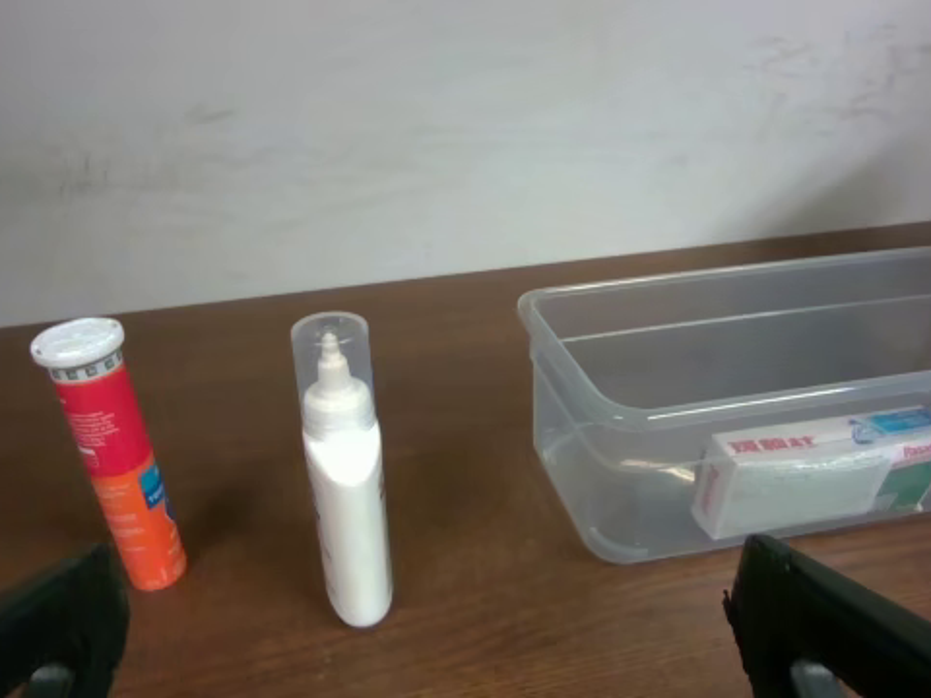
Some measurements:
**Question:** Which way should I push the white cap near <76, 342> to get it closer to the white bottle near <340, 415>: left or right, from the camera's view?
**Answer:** Right.

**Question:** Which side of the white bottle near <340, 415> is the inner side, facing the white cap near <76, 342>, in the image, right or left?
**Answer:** Left.

